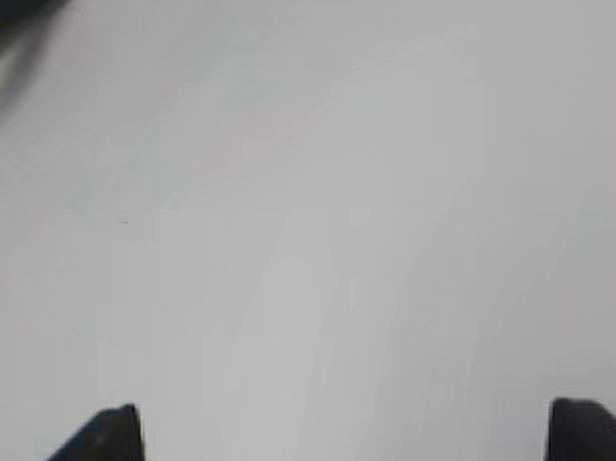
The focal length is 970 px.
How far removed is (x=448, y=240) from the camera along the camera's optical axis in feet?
1.295

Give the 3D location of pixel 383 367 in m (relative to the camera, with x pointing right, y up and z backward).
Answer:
(0.028, -0.051, -0.362)

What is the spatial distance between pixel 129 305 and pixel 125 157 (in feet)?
0.254

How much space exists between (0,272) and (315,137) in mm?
143

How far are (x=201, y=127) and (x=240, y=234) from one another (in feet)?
0.206

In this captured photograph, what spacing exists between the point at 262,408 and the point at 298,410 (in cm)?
1.3

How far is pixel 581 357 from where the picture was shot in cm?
35.8

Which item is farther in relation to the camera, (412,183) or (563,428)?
(412,183)

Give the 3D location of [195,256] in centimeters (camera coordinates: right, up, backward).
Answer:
(-4.6, -1.1, -39.7)

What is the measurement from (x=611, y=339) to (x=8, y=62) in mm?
302

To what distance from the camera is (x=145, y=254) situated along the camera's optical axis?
0.399 metres

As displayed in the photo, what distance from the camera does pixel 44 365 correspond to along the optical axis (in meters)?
0.371

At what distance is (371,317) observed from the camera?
0.375 meters

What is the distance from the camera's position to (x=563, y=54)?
1.492 ft

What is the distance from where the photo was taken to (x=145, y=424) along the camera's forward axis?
35.5 centimetres

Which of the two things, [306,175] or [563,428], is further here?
[306,175]

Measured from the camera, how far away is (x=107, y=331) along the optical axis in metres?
0.379

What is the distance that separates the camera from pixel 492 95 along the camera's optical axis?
1.449ft

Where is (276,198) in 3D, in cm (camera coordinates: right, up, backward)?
(-1.3, 1.3, -41.3)

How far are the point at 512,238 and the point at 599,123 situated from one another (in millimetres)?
76

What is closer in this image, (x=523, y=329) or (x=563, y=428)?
(x=563, y=428)
